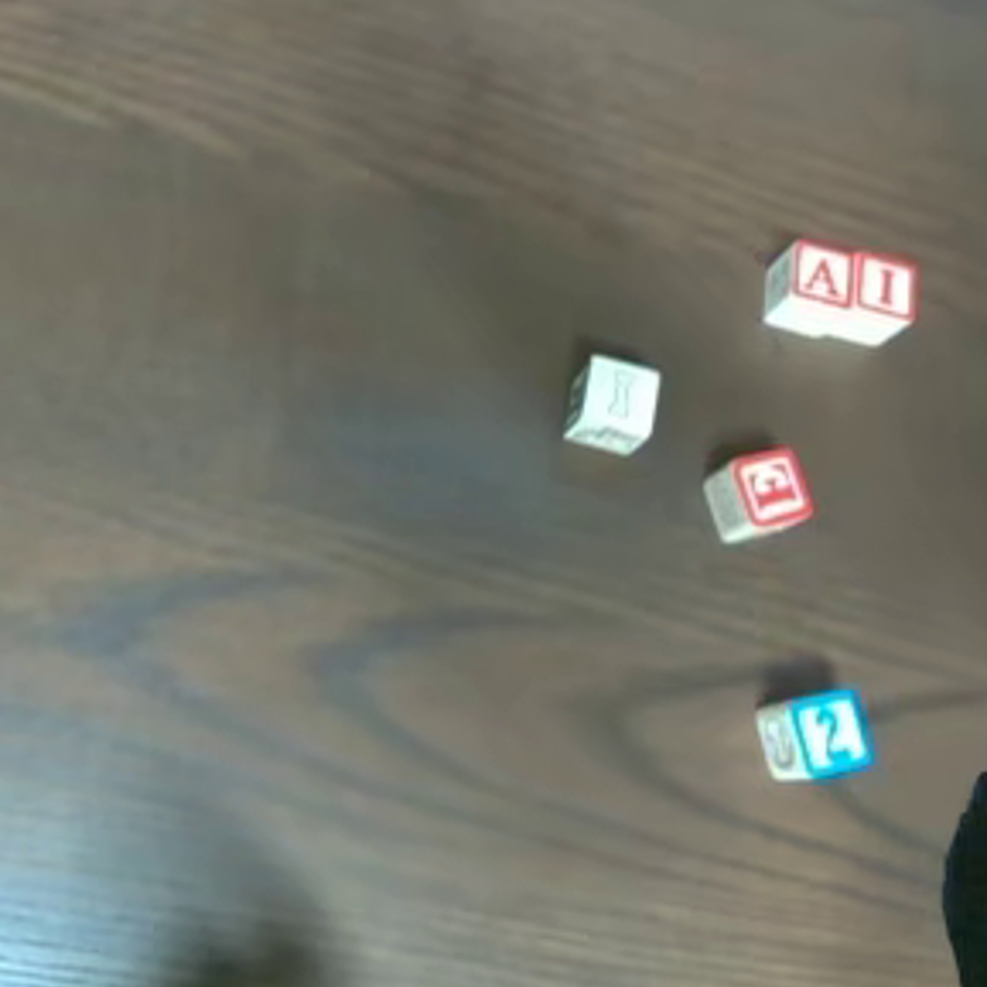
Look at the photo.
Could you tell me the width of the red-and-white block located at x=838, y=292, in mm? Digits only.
40
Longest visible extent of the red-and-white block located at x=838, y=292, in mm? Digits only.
69
